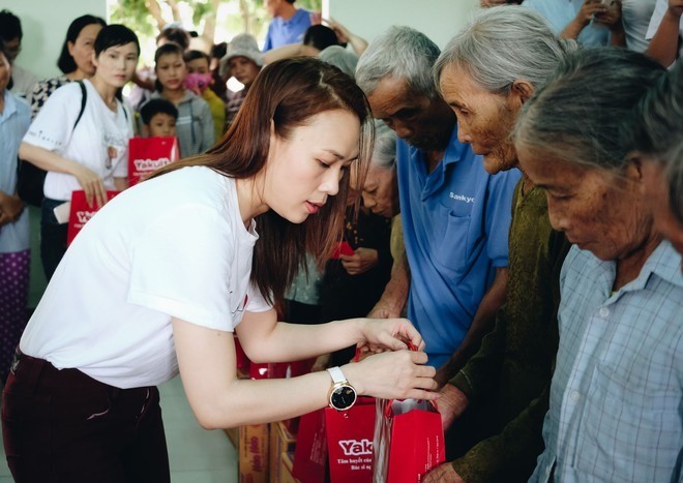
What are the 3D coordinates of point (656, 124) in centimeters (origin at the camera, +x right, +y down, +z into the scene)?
(37, -14, 87)

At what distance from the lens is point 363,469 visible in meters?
1.93

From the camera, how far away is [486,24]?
5.29ft

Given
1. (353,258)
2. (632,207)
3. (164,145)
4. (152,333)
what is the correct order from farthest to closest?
(164,145), (353,258), (152,333), (632,207)

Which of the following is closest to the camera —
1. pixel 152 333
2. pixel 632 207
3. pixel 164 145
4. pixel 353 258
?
pixel 632 207

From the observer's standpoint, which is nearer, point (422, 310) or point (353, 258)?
point (422, 310)

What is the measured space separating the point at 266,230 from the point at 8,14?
4341 mm

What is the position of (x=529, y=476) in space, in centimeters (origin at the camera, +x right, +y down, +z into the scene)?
(39, 48, 154)

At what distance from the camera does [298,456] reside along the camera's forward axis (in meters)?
2.25

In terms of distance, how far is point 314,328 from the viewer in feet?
5.88

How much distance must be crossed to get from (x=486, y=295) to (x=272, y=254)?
22.0 inches

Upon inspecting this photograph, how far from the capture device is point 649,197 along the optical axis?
0.88 metres

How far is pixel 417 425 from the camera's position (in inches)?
57.5

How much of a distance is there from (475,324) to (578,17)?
5.88 feet

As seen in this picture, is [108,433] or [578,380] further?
[108,433]

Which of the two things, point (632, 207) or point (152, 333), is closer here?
point (632, 207)

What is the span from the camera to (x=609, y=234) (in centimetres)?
114

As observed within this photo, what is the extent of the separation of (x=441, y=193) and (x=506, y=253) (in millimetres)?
284

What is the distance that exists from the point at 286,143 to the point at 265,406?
50 cm

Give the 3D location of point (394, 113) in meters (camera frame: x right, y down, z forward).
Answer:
(0.15, -0.36, 2.09)

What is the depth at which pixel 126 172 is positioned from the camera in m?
3.96

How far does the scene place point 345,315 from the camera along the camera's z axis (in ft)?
8.77

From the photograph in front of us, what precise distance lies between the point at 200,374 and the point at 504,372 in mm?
710
